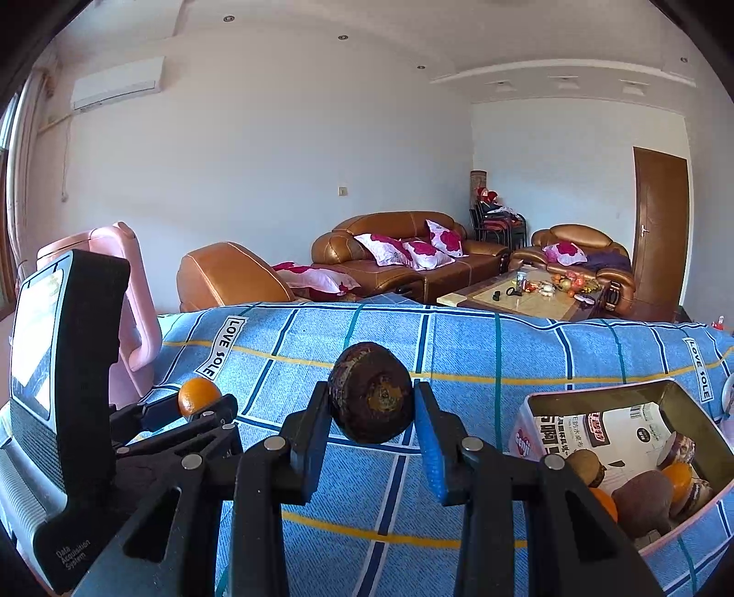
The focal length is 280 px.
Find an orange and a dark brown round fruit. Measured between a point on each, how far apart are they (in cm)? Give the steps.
Orange: at (197, 392), depth: about 16.0 cm
Dark brown round fruit: at (370, 388), depth: about 10.6 cm
Difference in the image plane: about 12.0 cm
Depth difference = 16.0 - 10.6 = 5.4 cm
Straight-line distance = sqrt(difference in the image plane^2 + depth difference^2) = sqrt(12.0^2 + 5.4^2) = 13.2 cm
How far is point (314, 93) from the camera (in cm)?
199.8
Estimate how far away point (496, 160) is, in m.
3.509
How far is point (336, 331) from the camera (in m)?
0.306
